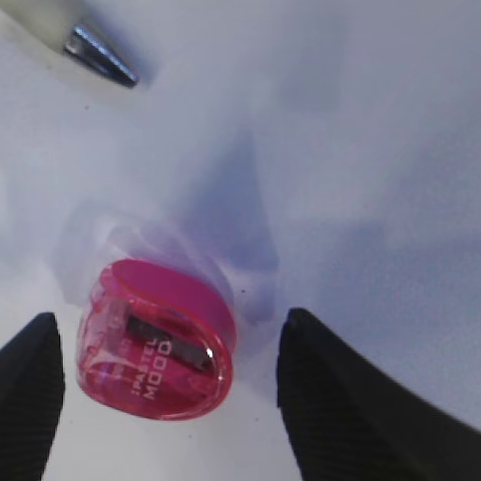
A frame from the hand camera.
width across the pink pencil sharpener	4.0 centimetres
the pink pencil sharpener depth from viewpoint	12.0 centimetres
